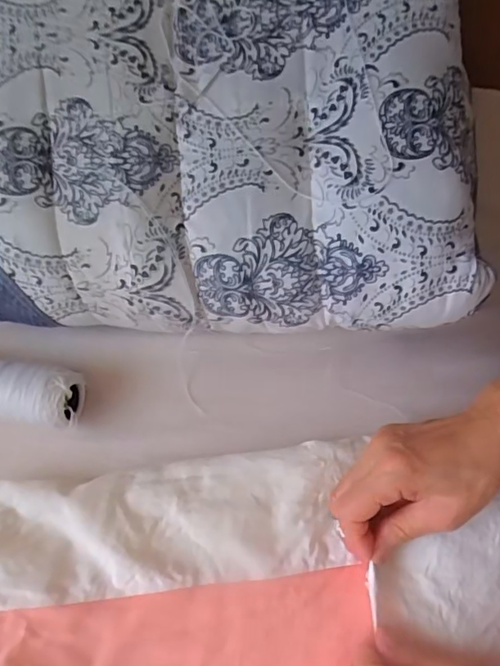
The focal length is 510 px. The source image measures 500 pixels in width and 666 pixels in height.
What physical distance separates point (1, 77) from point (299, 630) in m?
0.38

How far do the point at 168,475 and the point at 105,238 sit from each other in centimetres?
15.3

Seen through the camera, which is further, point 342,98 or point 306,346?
point 306,346

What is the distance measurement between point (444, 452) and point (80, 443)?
24.2 cm

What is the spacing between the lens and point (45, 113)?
1.058 ft

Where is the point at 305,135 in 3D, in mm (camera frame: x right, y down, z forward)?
(33, -112, 307)

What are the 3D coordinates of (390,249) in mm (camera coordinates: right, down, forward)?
(79, -45, 286)

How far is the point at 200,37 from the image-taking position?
0.32 m

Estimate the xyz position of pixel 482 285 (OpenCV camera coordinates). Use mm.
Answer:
(137, -27, 295)

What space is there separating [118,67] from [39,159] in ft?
0.23

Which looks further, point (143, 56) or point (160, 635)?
point (143, 56)

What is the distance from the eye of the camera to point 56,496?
0.32 m

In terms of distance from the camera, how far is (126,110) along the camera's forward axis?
314 millimetres

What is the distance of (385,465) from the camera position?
0.888ft

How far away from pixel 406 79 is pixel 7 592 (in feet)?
1.25

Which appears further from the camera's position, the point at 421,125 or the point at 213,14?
the point at 213,14

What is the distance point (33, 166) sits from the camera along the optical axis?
1.033ft

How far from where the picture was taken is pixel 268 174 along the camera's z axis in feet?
0.98

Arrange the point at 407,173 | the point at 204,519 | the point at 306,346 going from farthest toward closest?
the point at 306,346 > the point at 204,519 > the point at 407,173

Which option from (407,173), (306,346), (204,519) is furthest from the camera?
(306,346)

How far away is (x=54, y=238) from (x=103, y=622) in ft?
0.76

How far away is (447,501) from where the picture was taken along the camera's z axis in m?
0.27

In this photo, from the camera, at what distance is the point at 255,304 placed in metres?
0.31
